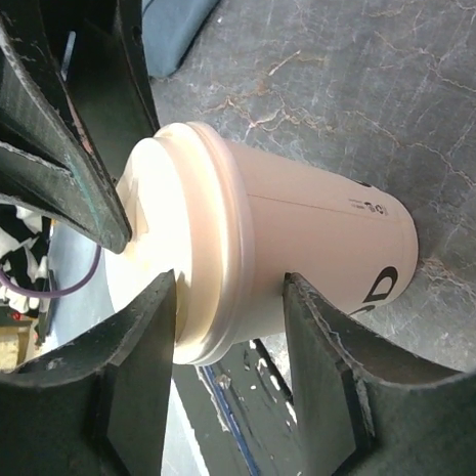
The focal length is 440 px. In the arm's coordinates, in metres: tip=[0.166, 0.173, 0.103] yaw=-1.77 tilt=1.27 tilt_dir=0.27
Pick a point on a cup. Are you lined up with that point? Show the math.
Cup: pixel (243, 215)
Where the gripper would land, going straight down: (371, 283)
Offset right in the picture ≈ 0.019 m, after correcting for the viewing angle (in raw pixels, the point is left of the landing spot)
Offset up in the picture ≈ 0.019 m
Picture right, in the arm's axes = (cos(yaw), sin(yaw)) = (cos(-1.77), sin(-1.77)) = (-0.198, -0.980)
Picture up, in the arm's axes = (-sin(yaw), cos(yaw)) = (0.980, -0.198)
Move = offset right · picture right + offset up · picture up = 0.019 · (-0.198, -0.980) + 0.019 · (0.980, -0.198) = (0.015, -0.022) m
Goal = tip + move = (0.166, 0.173) + (0.015, -0.022) = (0.181, 0.151) m
Distance to move = √(0.015² + (-0.022)²) = 0.027 m
Lined up (within 0.02 m)? 0.027 ≥ 0.02, so no
